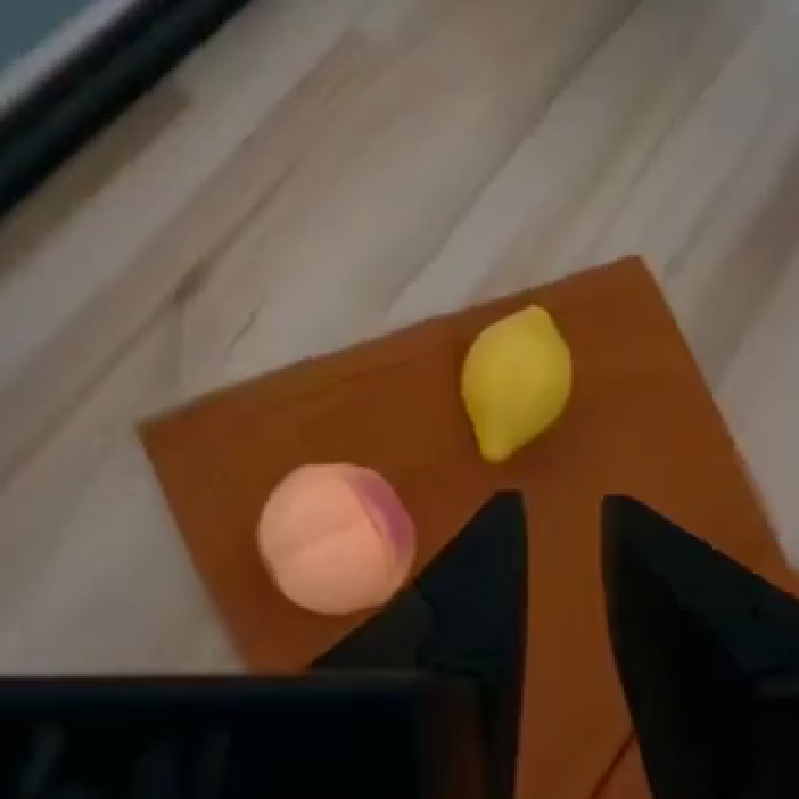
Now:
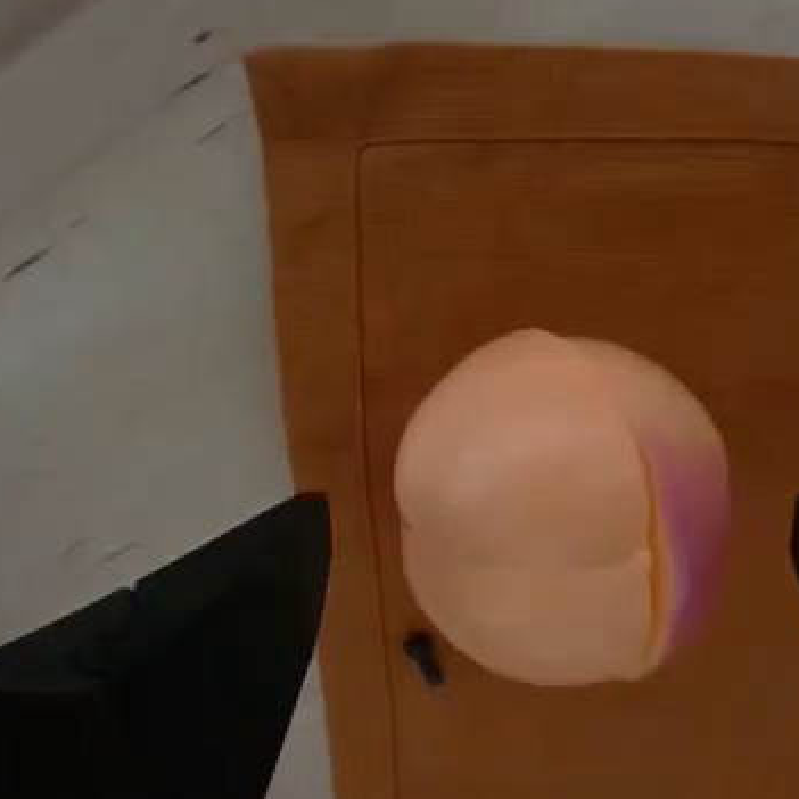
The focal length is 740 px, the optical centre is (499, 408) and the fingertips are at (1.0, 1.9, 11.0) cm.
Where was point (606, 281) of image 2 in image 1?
[315, 452]
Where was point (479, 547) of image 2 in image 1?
[298, 540]
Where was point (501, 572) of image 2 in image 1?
[308, 550]
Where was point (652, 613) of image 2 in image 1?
[379, 538]
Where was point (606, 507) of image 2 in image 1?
[342, 512]
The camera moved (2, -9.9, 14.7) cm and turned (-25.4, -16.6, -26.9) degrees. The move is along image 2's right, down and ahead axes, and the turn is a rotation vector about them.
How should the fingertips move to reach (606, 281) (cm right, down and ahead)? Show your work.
Match in image 1: (315, 452)
Lens distortion: small
Without the rotation = (315, 452) rotated by (25.4, 16.6, 26.9) degrees = (603, 78)
Disparity in y = 78 - 281 = -203 px
Pixels from centre = 78 - 408 = -330 px
Depth = (focal length * move down - pixels from centre * move ahead) / disparity = (740 * (-9.9) - (-330) * 14.7) / (-203) = (-7326 - (-4851)) / (-203) = -2475 / (-203) = 12.2 cm
Right of the camera = (x - centre x) * depth / focal length = (606 - 499) * 12.2 / 740 = 1.8 cm
Down from the camera = (y - centre y) * depth / focal length = (281 - 408) * 12.2 / 740 = -2.1 cm
From the fingertips = (right, down, depth) - fingertips = (1.8, -2.1, 12.2) - (1.0, 1.9, 11.0) = (0.8, -4.0, 1.2) cm
Between the fingers? no
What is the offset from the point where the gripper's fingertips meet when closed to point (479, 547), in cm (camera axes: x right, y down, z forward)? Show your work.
Match in image 1: (298, 540)
Lens distortion: small
Without the rotation = (298, 540) rotated by (25.4, 16.6, 26.9) degrees = (550, 160)
Disparity in y = 160 - 547 = -387 px
Pixels from centre = 160 - 408 = -248 px
Depth = (focal length * move down - pixels from centre * move ahead) / disparity = (740 * (-9.9) - (-248) * 14.7) / (-387) = (-7326 - (-3645.6)) / (-387) = -3680.4 / (-387) = 9.5 cm
Right of the camera = (x - centre x) * depth / focal length = (479 - 499) * 9.5 / 740 = -0.3 cm
Down from the camera = (y - centre y) * depth / focal length = (547 - 408) * 9.5 / 740 = 1.8 cm
From the fingertips = (right, down, depth) - fingertips = (-0.3, 1.8, 9.5) - (1.0, 1.9, 11.0) = (-1.3, -0.1, -1.5) cm
Between the fingers? yes
